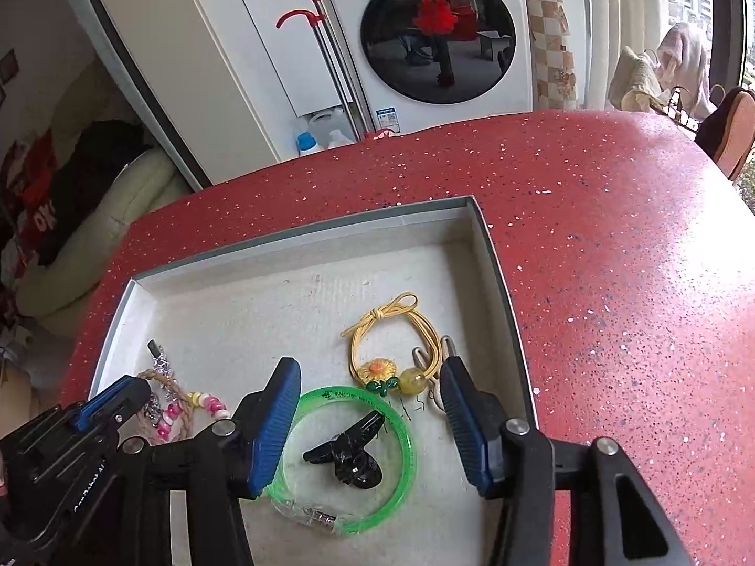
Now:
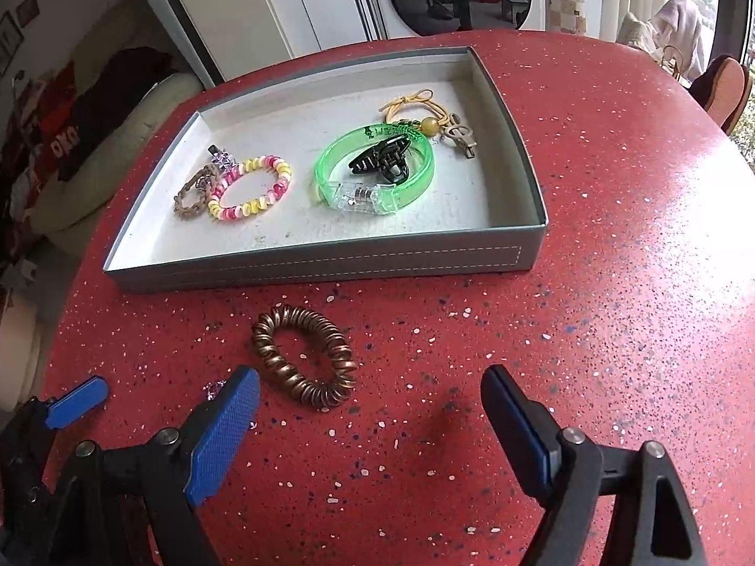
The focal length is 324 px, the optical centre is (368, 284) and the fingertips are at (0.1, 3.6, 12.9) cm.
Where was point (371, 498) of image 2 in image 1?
out of view
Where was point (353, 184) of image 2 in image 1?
[310, 504]
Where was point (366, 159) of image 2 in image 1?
[327, 453]
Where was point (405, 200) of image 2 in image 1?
[377, 523]
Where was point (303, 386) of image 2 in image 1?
out of view
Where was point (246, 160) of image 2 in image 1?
[188, 392]
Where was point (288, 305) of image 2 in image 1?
out of view
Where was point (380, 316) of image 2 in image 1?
out of view
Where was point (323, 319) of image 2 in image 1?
out of view
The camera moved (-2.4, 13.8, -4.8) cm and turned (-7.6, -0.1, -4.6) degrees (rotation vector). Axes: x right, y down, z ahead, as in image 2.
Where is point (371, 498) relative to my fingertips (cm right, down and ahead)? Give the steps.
In image 1: out of view, so can't triangulate
Estimated depth ≈ 11.8 cm
Right of the camera ≈ 0.1 cm
Down from the camera ≈ 9.3 cm
Offset = (right, down, depth) - fingertips = (0.1, 9.3, 11.8) - (0.1, 3.6, 12.9) = (0.0, 5.7, -1.1) cm
Is that point where the fingertips would close? no
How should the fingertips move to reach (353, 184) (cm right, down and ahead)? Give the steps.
In image 1: (310, 504)
Lens distortion: too large to triangulate
Estimated depth ≈ 18.0 cm
Right of the camera ≈ -0.9 cm
Down from the camera ≈ -5.7 cm
Offset = (right, down, depth) - fingertips = (-0.9, -5.7, 18.0) - (0.1, 3.6, 12.9) = (-1.0, -9.3, 5.1) cm
Is that point where the fingertips would close? no
